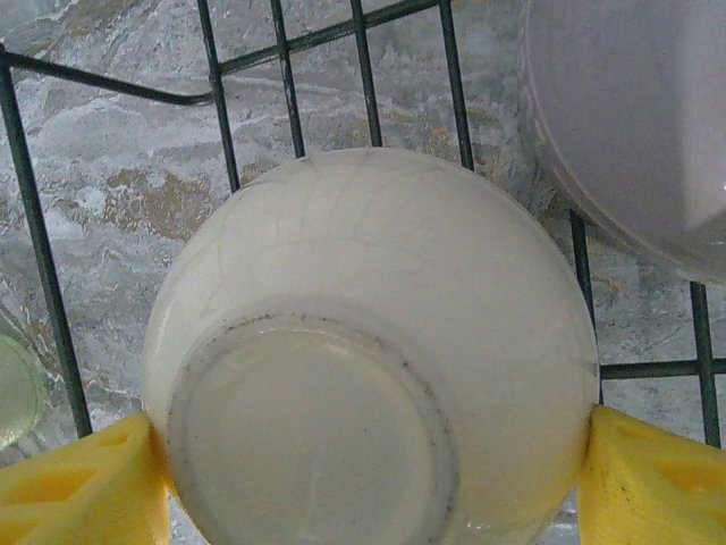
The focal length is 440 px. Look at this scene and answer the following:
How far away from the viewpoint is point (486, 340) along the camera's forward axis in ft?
0.23

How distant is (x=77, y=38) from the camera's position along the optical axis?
19.2 cm

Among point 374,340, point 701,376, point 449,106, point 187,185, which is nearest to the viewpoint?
point 374,340

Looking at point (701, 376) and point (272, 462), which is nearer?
point (272, 462)

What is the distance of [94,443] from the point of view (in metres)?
0.08

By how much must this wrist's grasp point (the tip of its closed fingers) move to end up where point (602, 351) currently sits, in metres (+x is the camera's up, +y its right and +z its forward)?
(0.010, 0.075, 0.047)

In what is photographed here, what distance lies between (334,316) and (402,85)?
11.0cm

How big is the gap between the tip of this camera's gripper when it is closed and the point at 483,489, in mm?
29

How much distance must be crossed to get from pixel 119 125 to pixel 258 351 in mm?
170

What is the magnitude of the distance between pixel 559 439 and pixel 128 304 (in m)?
0.19

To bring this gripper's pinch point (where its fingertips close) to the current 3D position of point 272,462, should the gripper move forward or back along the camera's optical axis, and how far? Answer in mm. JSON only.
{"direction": "back", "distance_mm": 21}

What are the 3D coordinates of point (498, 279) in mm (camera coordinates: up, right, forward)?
(-1, 22, 71)

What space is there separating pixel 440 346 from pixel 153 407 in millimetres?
56

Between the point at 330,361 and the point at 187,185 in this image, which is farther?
the point at 187,185

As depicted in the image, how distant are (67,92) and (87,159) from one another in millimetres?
31

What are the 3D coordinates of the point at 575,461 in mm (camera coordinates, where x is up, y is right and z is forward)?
(-31, 35, 72)

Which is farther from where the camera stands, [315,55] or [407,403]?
[315,55]

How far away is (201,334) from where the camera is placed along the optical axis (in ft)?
0.24

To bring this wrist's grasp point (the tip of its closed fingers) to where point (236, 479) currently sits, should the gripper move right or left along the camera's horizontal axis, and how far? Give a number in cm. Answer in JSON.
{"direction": "left", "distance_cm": 2.3}

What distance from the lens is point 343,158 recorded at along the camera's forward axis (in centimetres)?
8.1

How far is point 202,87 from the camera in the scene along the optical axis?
175mm

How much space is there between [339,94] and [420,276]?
110 millimetres

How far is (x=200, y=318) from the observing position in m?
0.07

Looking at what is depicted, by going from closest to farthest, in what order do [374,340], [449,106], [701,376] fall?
[374,340] < [701,376] < [449,106]

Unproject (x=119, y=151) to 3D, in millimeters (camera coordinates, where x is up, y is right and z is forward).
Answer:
(53, -107, 193)

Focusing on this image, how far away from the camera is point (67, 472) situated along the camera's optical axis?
7.0 centimetres

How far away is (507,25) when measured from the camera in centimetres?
13.7
